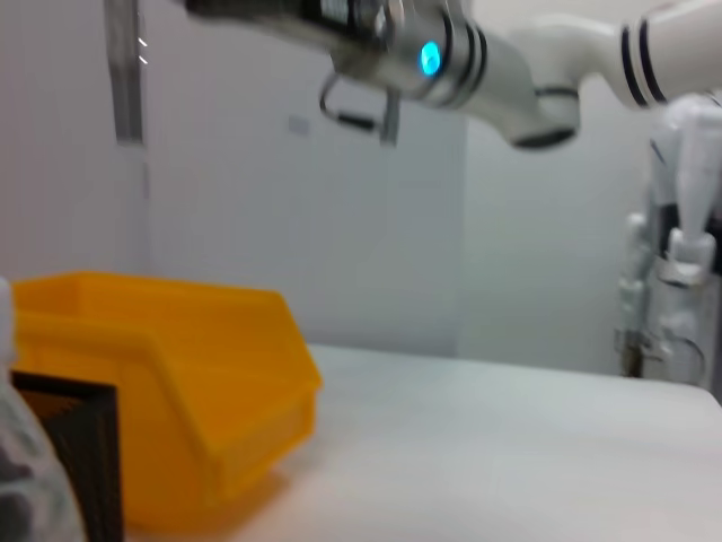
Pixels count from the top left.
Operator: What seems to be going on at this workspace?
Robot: No clear task is under way, though a robot setup appears to be positioned around some containers on a table.
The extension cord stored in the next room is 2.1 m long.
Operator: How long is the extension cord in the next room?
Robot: 2.1 m
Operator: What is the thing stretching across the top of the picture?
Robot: It is a white robot arm with black stripes and a glowing blue light.
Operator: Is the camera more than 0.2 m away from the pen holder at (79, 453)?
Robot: Yes
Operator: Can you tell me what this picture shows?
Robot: A slightly blurry view of a white table with an open yellow-orange plastic bin and a black container on the left, a white robot arm overhead, and more white robotic equipment in the background on the right.
